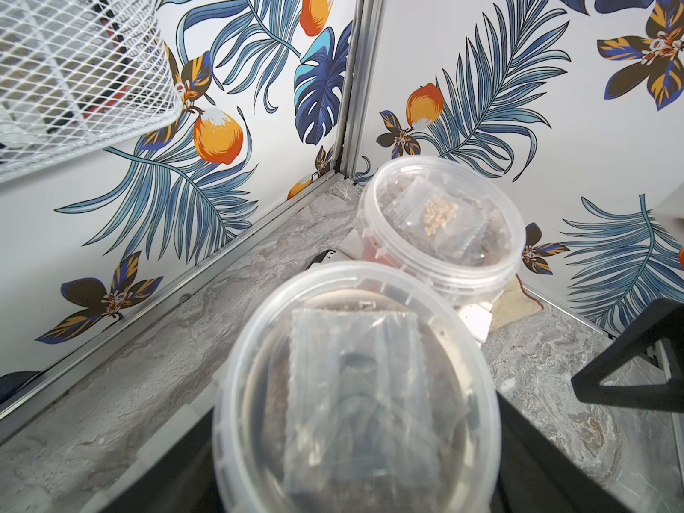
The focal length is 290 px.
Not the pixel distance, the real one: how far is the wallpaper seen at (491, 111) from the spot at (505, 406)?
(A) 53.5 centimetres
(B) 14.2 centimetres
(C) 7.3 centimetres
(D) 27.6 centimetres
A
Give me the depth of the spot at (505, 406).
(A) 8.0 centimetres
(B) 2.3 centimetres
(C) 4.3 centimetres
A
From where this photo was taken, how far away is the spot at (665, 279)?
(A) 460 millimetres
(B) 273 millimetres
A
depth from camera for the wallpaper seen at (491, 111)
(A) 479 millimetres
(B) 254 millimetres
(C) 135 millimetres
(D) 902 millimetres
A
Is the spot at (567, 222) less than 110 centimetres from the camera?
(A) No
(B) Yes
B
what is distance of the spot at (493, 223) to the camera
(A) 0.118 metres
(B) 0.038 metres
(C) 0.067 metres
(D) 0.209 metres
A
